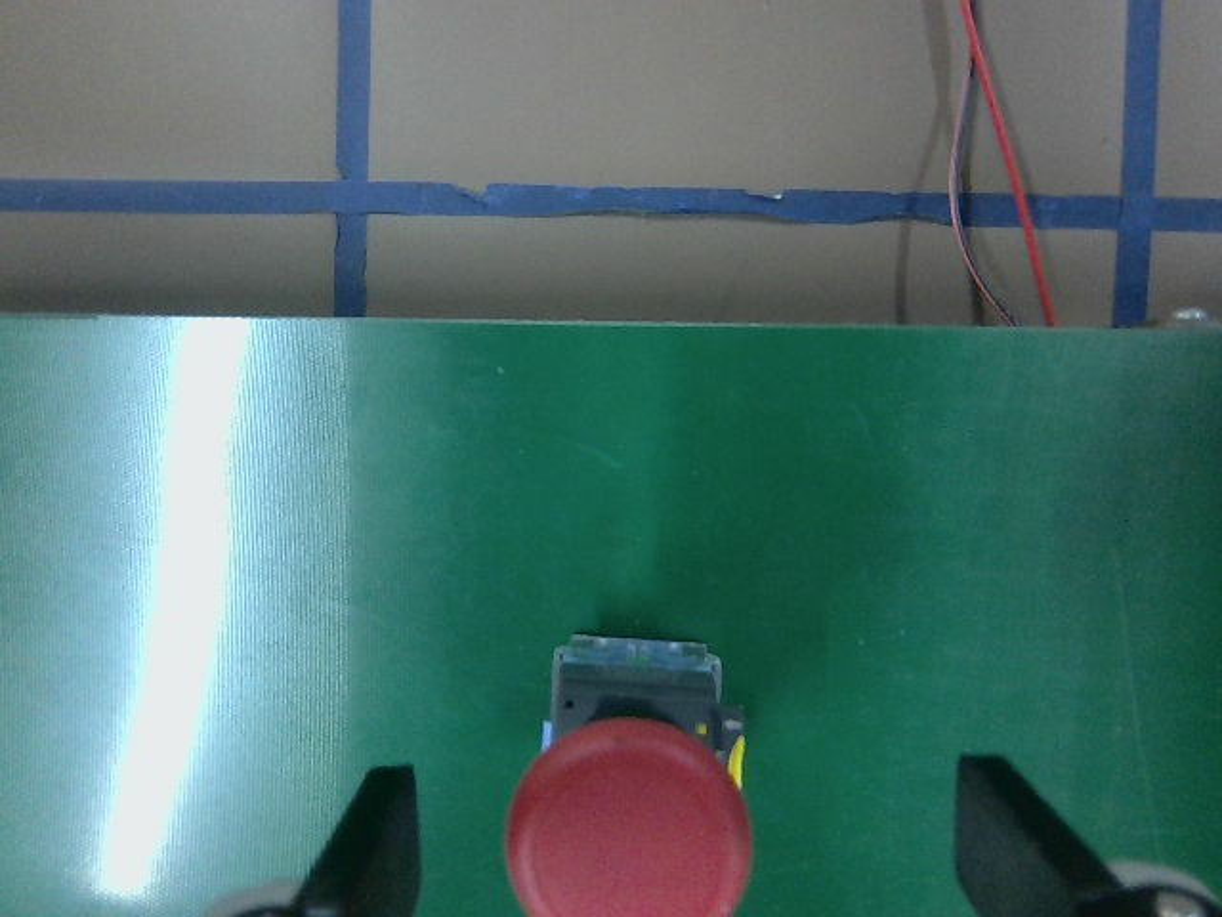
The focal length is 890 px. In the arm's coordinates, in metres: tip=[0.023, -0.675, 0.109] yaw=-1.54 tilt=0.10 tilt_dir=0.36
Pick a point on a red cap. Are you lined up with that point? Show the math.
Red cap: pixel (631, 826)
Going straight down, the gripper lands at: (680, 778)
Error right in the image ≈ -0.008 m
Error up in the image ≈ -0.006 m
Image right, in the arm's axes = (cos(yaw), sin(yaw)) = (cos(-1.54), sin(-1.54)) = (0.031, -1.000)
Image up, in the arm's axes = (-sin(yaw), cos(yaw)) = (1.000, 0.031)
Move = error right × image right + error up × image up = -0.008 × (0.031, -1.000) + (-0.006) × (1.000, 0.031) = (-0.006, 0.008) m
New position = tip + move = (0.023, -0.675) + (-0.006, 0.008) = (0.017, -0.667) m
Distance to move = √((-0.006)² + 0.008²) = 0.010 m
Lined up (within 0.02 m)? 0.010 < 0.02, so yes
